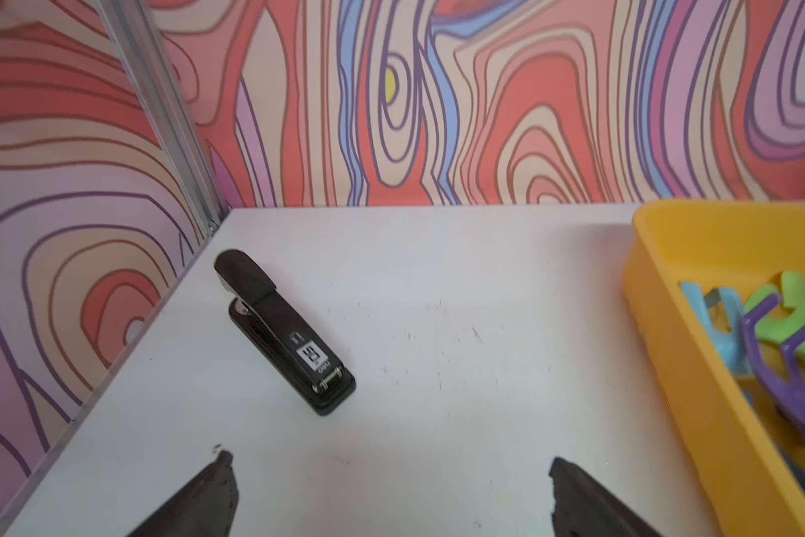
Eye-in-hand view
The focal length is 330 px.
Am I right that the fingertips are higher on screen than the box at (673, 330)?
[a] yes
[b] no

b

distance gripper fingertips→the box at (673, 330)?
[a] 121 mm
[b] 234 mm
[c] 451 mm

b

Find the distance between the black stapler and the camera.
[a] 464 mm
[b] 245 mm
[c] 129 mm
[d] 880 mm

b

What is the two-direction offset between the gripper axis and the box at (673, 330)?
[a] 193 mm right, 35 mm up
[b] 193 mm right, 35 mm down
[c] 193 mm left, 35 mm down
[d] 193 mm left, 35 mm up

b

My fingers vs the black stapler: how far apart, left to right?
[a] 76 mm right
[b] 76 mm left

b

